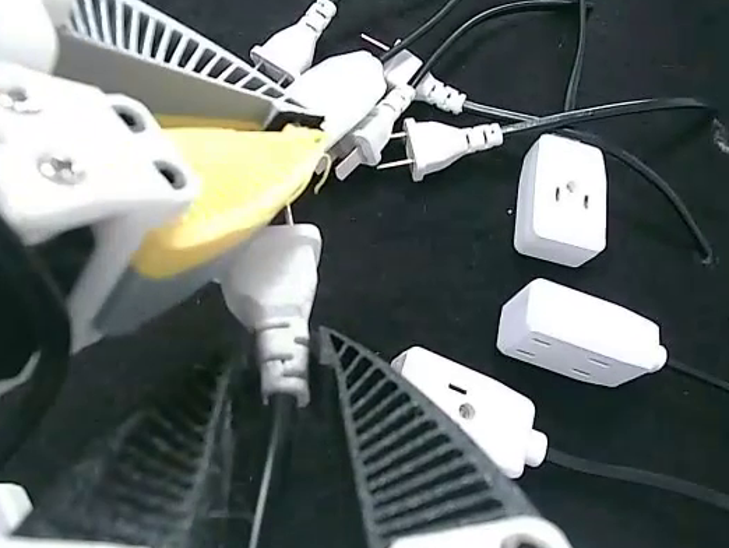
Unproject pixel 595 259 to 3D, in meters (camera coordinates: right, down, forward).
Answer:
(0.093, -0.006, 0.261)

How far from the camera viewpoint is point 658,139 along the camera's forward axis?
0.290 meters

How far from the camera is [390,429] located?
0.096m

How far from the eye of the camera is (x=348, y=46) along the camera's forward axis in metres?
0.271

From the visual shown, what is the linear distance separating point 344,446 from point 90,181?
0.053 meters

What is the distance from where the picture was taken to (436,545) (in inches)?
2.95

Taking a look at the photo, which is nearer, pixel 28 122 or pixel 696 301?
pixel 28 122

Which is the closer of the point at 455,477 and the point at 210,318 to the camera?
the point at 455,477

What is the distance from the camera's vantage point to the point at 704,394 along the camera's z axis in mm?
249

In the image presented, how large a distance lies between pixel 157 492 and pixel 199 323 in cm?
13.6

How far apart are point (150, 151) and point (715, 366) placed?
24.2 cm

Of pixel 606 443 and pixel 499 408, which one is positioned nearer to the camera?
pixel 499 408

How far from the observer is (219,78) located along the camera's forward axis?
0.126m

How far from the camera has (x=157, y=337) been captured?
0.212 meters

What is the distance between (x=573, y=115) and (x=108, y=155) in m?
0.220

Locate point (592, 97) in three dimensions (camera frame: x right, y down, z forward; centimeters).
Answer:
(10.2, -8.0, 29.1)

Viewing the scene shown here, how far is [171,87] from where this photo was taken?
117 mm

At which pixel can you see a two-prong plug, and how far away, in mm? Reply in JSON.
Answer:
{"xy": [271, 280], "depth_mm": 128}
